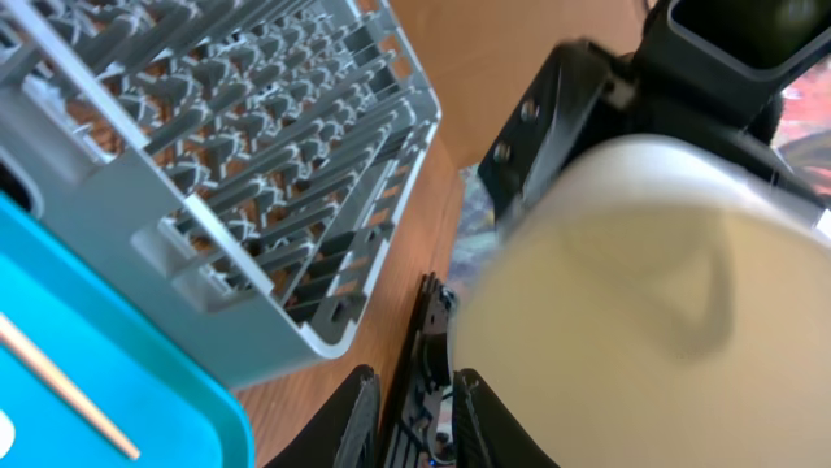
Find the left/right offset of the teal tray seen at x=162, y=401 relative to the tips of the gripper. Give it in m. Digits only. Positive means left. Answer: 0.159
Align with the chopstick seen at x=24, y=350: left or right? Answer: left
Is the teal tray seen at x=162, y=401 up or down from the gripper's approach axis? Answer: down
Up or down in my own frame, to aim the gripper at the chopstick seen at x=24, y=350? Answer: down
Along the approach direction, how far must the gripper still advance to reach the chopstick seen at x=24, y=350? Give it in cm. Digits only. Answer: 9.1
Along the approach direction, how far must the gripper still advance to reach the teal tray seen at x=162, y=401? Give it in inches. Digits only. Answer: 4.7
